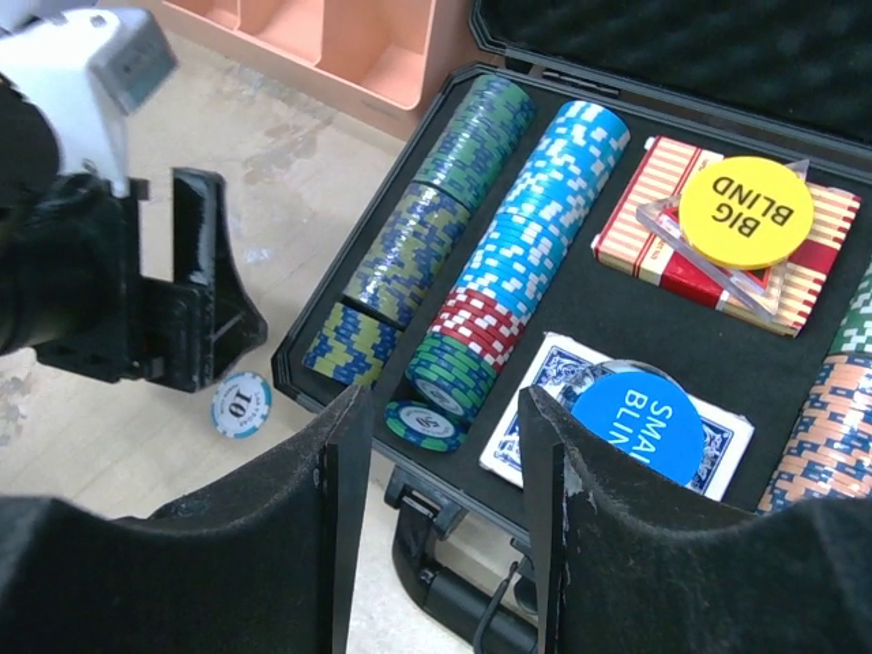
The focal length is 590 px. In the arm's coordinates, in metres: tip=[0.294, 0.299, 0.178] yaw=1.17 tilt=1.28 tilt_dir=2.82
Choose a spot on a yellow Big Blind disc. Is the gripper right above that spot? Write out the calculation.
Yellow Big Blind disc: at (745, 211)
Going straight down, the gripper lands at: (519, 466)
Offset right in the picture ~ 0.100 m
Offset up in the picture ~ 0.092 m
Picture right, in the arm's axes = (cos(yaw), sin(yaw)) = (cos(1.17), sin(1.17)) = (0.390, 0.921)
Picture up, in the arm's axes = (-sin(yaw), cos(yaw)) = (-0.921, 0.390)
Move = offset right * picture right + offset up * picture up = 0.100 * (0.390, 0.921) + 0.092 * (-0.921, 0.390) = (-0.046, 0.128) m
Target = tip + move = (0.294, 0.299) + (-0.046, 0.128) = (0.248, 0.427) m
Distance to move = sqrt((-0.046)**2 + 0.128**2) = 0.136 m
Lined up (within 0.02 m)? 0.136 >= 0.02, so no
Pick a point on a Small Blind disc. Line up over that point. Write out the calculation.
Small Blind disc: at (642, 416)
Going straight down, the gripper lands at: (519, 466)
Offset right in the picture ~ 0.051 m
Offset up in the picture ~ 0.013 m
Picture right, in the arm's axes = (cos(yaw), sin(yaw)) = (cos(1.17), sin(1.17)) = (0.390, 0.921)
Picture up, in the arm's axes = (-sin(yaw), cos(yaw)) = (-0.921, 0.390)
Move = offset right * picture right + offset up * picture up = 0.051 * (0.390, 0.921) + 0.013 * (-0.921, 0.390) = (0.008, 0.052) m
Target = tip + move = (0.294, 0.299) + (0.008, 0.052) = (0.302, 0.351) m
Distance to move = sqrt(0.008**2 + 0.052**2) = 0.053 m
Already lined up (within 0.02 m)? 0.053 >= 0.02, so no
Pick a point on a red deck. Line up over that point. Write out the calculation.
Red deck: at (661, 250)
Going straight down, the gripper lands at: (519, 466)
Offset right in the picture ~ 0.067 m
Offset up in the picture ~ 0.087 m
Picture right, in the arm's axes = (cos(yaw), sin(yaw)) = (cos(1.17), sin(1.17)) = (0.390, 0.921)
Picture up, in the arm's axes = (-sin(yaw), cos(yaw)) = (-0.921, 0.390)
Move = offset right * picture right + offset up * picture up = 0.067 * (0.390, 0.921) + 0.087 * (-0.921, 0.390) = (-0.054, 0.096) m
Target = tip + move = (0.294, 0.299) + (-0.054, 0.096) = (0.240, 0.395) m
Distance to move = sqrt((-0.054)**2 + 0.096**2) = 0.110 m
Already lined up (within 0.02 m)? 0.110 >= 0.02, so no
